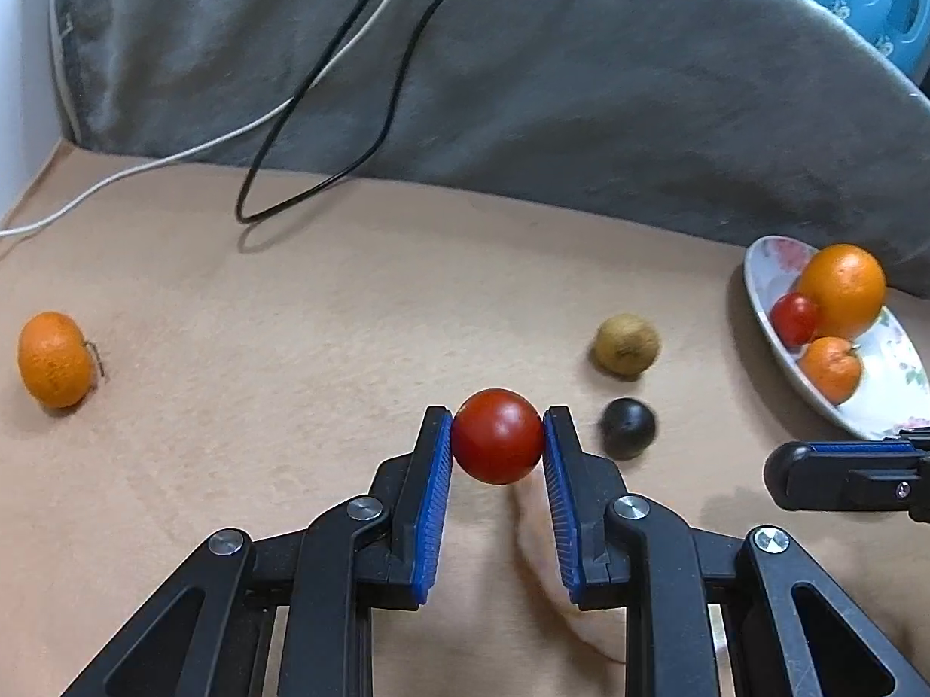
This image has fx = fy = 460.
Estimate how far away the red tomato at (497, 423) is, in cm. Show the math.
True span ≈ 2.6 cm
Opposite edges: (497, 388), (497, 484)
Span in the image = 484 − 388 = 96 px
Depth = focal length × true span / span in the image = 460 × 2.6 / 96 = 12.5 cm
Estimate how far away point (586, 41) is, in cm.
20.9
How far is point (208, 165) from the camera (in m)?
0.233
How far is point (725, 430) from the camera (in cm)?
19.7
